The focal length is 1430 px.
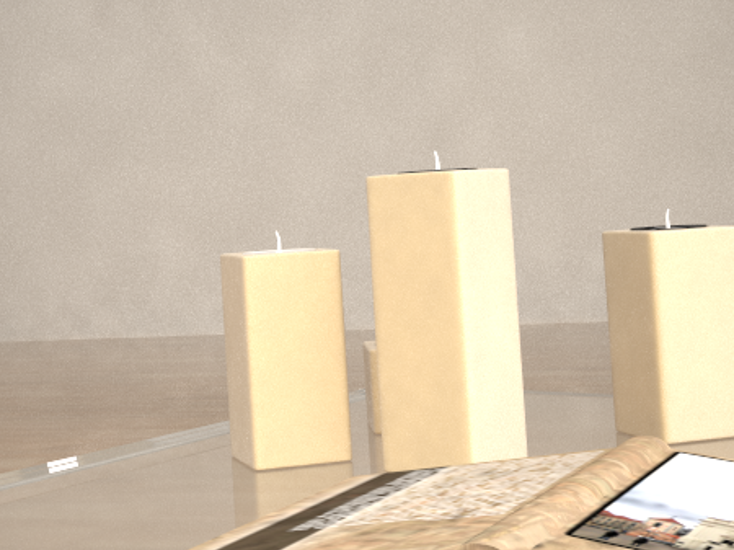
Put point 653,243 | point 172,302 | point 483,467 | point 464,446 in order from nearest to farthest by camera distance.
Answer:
point 483,467 → point 464,446 → point 653,243 → point 172,302

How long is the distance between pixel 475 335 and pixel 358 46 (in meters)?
3.74

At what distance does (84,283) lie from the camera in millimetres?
4742

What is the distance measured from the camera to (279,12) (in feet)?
15.0

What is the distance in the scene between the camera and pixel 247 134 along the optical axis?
461 cm

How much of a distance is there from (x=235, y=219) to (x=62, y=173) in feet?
2.05

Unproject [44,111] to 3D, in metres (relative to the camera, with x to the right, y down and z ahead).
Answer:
(-1.09, -0.55, 4.73)

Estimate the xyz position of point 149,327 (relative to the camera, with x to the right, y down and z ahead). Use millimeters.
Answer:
(-720, 170, 4708)

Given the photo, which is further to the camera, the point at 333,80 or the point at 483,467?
the point at 333,80

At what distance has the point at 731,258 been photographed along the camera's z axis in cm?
96

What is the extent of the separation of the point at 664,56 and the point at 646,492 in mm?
3933

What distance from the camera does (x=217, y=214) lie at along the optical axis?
4.64 m

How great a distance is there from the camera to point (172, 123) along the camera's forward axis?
15.3 feet

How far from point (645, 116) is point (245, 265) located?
142 inches

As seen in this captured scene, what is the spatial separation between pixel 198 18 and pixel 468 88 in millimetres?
919

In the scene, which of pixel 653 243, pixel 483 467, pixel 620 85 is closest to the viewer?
pixel 483 467

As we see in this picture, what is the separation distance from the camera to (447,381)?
864 mm

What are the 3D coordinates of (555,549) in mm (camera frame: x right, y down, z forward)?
(61, 89, 487)

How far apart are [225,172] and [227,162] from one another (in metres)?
0.03

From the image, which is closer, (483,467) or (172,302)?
(483,467)

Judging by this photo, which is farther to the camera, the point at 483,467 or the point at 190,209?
the point at 190,209

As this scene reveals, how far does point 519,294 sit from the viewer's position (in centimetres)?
448

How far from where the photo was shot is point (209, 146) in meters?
4.63
